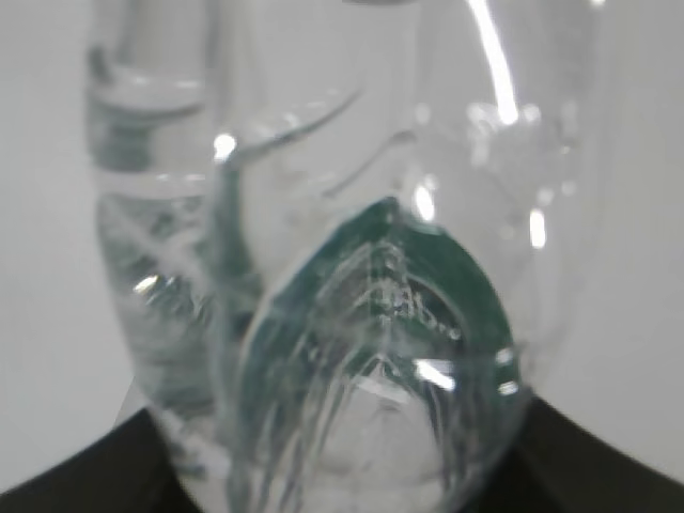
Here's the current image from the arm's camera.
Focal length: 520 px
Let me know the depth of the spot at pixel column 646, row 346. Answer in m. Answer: Depth: 0.321 m.
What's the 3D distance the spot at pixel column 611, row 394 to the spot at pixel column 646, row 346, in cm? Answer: ~3.8 cm
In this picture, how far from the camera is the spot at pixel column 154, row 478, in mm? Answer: About 65 mm.
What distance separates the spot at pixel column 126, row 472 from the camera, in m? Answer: Approximately 0.066 m.
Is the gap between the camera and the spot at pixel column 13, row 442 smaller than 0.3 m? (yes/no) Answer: No.
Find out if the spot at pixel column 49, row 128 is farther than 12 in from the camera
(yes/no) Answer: Yes.
